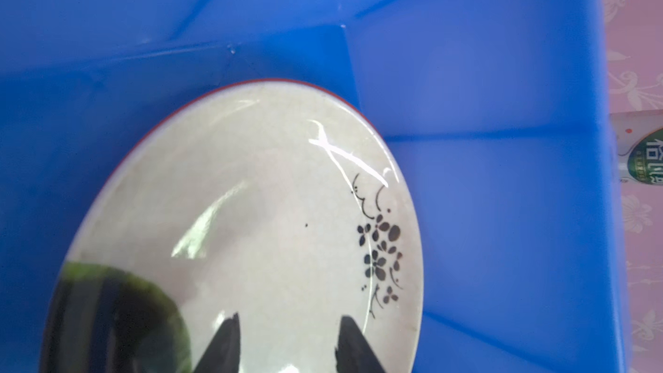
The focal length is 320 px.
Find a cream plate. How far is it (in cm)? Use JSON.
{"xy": [253, 209], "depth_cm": 12.3}
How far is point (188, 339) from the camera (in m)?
0.108
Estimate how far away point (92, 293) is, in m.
0.084
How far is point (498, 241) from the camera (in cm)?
13.5
